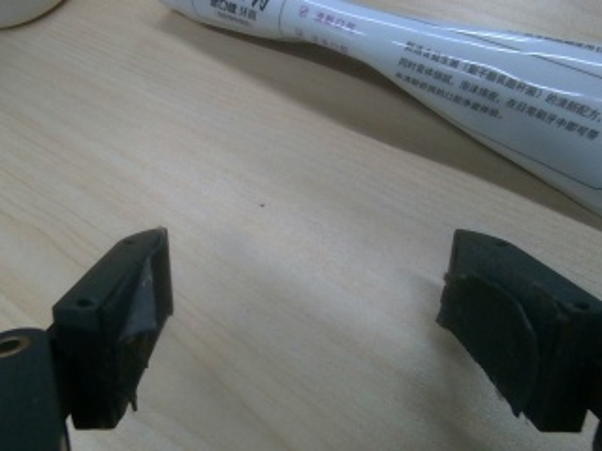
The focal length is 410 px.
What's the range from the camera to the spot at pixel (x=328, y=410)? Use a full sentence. In camera coordinates, the spot at pixel (x=328, y=410) has a depth of 10.9 cm.
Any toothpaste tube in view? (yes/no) yes
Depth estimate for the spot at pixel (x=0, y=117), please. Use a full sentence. The spot at pixel (x=0, y=117) is at a depth of 16.2 cm.
